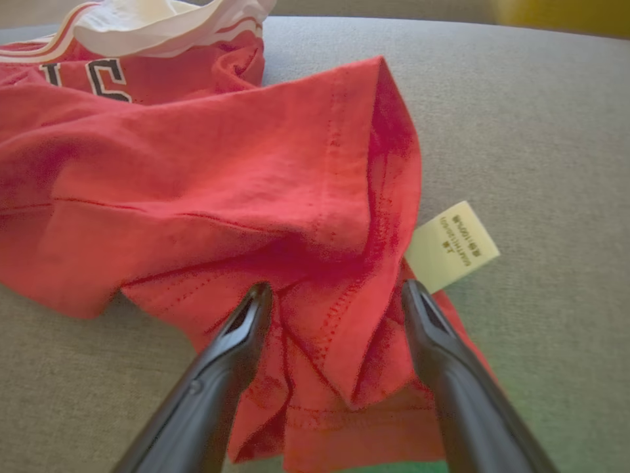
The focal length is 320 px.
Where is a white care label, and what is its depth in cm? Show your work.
Pixel: (451, 246)
Edge pixels: (412, 269), (483, 226)
Apparent size = √((483 − 412)² + (269 − 226)²) = 83 px
Physical size ≈ 3.0 cm
Depth = focal length × physical size ÷ apparent size = 320 × 3.0 ÷ 83 = 11.6 cm
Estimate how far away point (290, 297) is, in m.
0.109
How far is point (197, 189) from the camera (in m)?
0.109
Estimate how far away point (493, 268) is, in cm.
14.2
